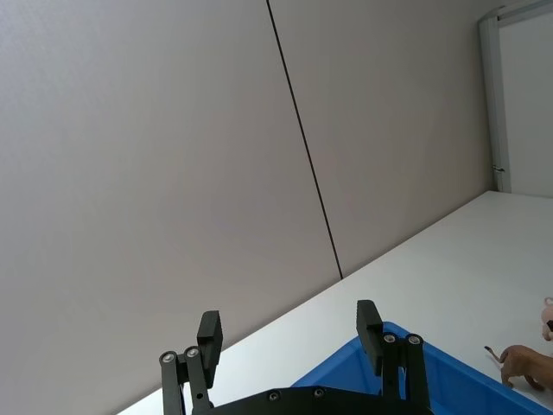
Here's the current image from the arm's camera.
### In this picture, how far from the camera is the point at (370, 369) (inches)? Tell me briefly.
The point at (370, 369) appears at a camera distance of 14.3 in.

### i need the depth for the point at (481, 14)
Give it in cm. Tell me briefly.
The estimated depth of the point at (481, 14) from the camera is 66.1 cm.

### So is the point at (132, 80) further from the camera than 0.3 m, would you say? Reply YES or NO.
YES

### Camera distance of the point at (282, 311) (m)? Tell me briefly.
The distance from the camera to the point at (282, 311) is 0.563 m.

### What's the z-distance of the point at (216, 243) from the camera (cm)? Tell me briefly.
The depth of the point at (216, 243) is 49.4 cm.

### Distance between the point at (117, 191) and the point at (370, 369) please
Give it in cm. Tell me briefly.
Going straight from the point at (117, 191) to the point at (370, 369) covers 36.2 cm.

